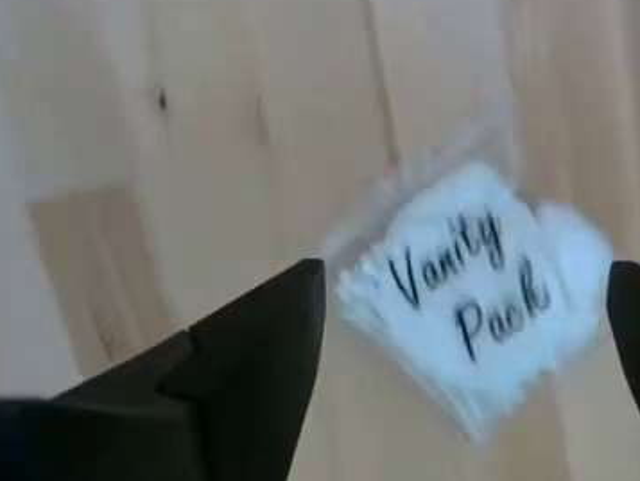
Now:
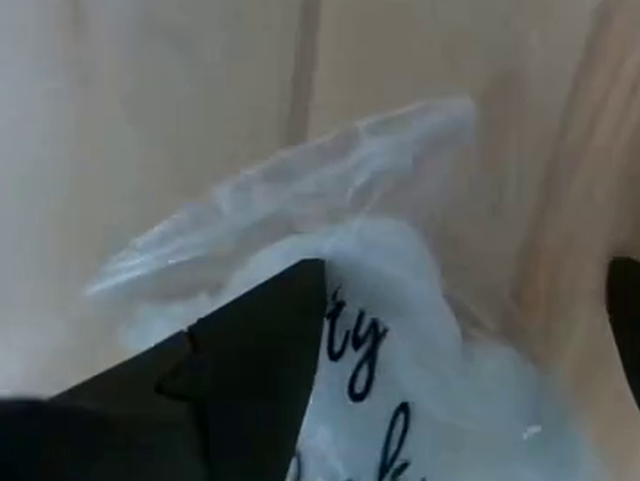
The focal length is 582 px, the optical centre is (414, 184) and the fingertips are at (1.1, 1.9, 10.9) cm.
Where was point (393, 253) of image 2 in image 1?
[476, 186]
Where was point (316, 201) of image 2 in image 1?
[421, 173]
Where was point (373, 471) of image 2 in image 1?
[520, 296]
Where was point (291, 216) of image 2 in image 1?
[411, 185]
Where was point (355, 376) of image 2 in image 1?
[492, 257]
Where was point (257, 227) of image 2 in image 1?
[394, 200]
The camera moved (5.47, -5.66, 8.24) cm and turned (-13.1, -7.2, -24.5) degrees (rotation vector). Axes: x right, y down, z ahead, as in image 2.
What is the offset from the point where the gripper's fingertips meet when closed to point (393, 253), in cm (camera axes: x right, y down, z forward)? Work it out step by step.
In image 1: (476, 186)
Lens distortion: small
Without the rotation = (476, 186) rotated by (13.1, 7.2, 24.5) degrees = (574, 96)
Shift in x = 574 − 393 = 181 px
Pixels from centre = 574 − 414 = 160 px
Depth = (focal length × move right − pixels from centre × move ahead) ÷ shift = (582 × 5.47 − 160 × 8.24) ÷ 181 = (3183.54 − 1318.4) ÷ 181 = 1865.14 ÷ 181 = 10.3 cm
Right of the camera = (x − centre x) × depth ÷ focal length = (393 − 414) × 10.3 ÷ 582 = -0.4 cm
Down from the camera = (y − centre y) × depth ÷ focal length = (253 − 184) × 10.3 ÷ 582 = 1.2 cm
From the fingertips = (right, down, depth) − fingertips = (-0.4, 1.2, 10.3) − (1.1, 1.9, 10.9) = (-1.5, -0.7, -0.6) cm
Between the fingers? yes
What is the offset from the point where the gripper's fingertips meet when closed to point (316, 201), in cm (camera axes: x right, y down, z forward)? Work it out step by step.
In image 1: (421, 173)
Lens distortion: small
Without the rotation = (421, 173) rotated by (13.1, 7.2, 24.5) degrees = (527, 60)
Shift in x = 527 − 316 = 211 px
Pixels from centre = 527 − 414 = 113 px
Depth = (focal length × move right − pixels from centre × move ahead) ÷ shift = (582 × 5.47 − 113 × 8.24) ÷ 211 = (3183.54 − 931.12) ÷ 211 = 2252.42 ÷ 211 = 10.7 cm
Right of the camera = (x − centre x) × depth ÷ focal length = (316 − 414) × 10.7 ÷ 582 = -1.8 cm
Down from the camera = (y − centre y) × depth ÷ focal length = (201 − 184) × 10.7 ÷ 582 = 0.3 cm
From the fingertips = (right, down, depth) − fingertips = (-1.8, 0.3, 10.7) − (1.1, 1.9, 10.9) = (-2.9, -1.6, -0.2) cm
Between the fingers? maybe
